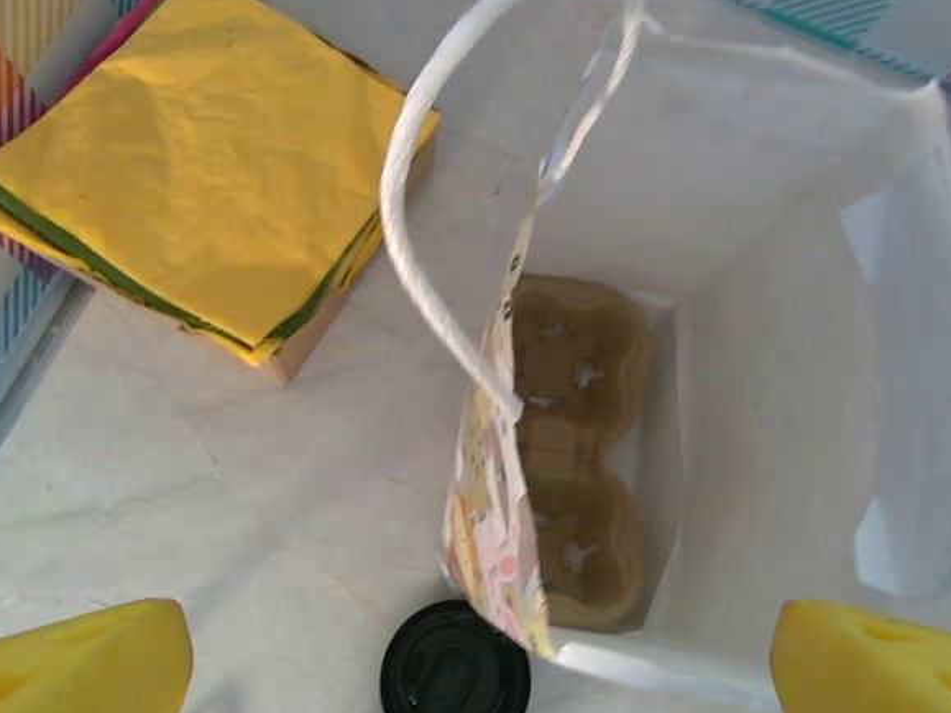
Input: With a gradient filter shading the upper part of the frame, which of the black lid or the brown cup carrier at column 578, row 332 receives heavier shading?
Output: the brown cup carrier
Input: Were the brown cup carrier moved across to the gripper's other side, would it appear right of the gripper in the image?
Output: no
Input: Starting a slow upward pan at the bottom of the picture, which would a viewer see before the other: the brown cup carrier or the black lid?
Output: the black lid
Input: Which side of the image, left or right, is farther from the bag at column 776, row 201?
Output: left
Input: Would a gripper entering from the left border of the photo reach the bag at column 776, row 201 sooner than one entering from the right border?
Output: no
